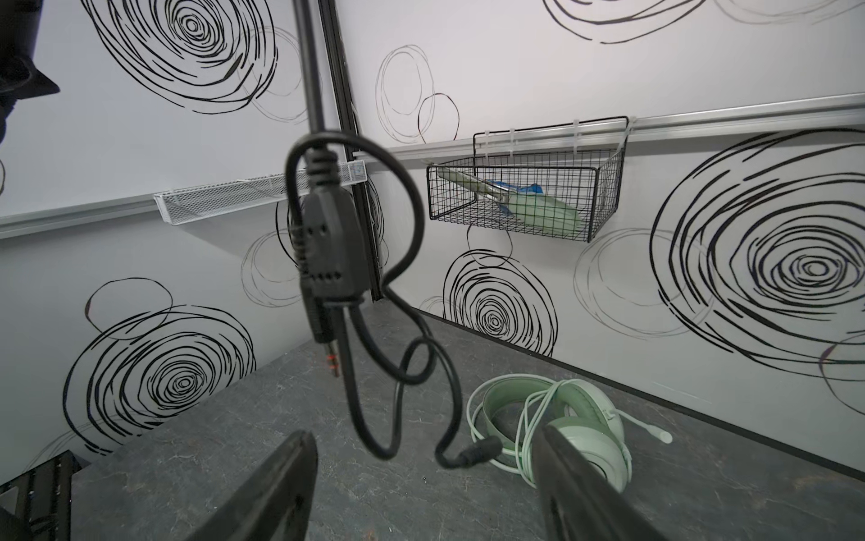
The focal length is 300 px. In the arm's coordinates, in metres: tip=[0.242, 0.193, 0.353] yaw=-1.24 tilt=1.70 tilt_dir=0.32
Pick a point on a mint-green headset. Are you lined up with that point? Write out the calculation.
Mint-green headset: at (584, 422)
Spot straight below the gripper: below the image
Offset right in the image ≈ 0.187 m
Offset up in the image ≈ 0.223 m
Image right, in the arm's axes = (cos(yaw), sin(yaw)) = (cos(-1.24), sin(-1.24)) = (0.325, -0.946)
Image up, in the arm's axes = (-sin(yaw), cos(yaw)) = (0.946, 0.325)
Move = offset right × image right + offset up × image up = 0.187 × (0.325, -0.946) + 0.223 × (0.946, 0.325) = (0.272, -0.104) m
Target = tip + move = (0.242, 0.193) + (0.272, -0.104) = (0.514, 0.089) m
Length of the move = √(0.272² + (-0.104)²) = 0.291 m
Lined up (within 0.02 m)? 0.291 ≥ 0.02, so no
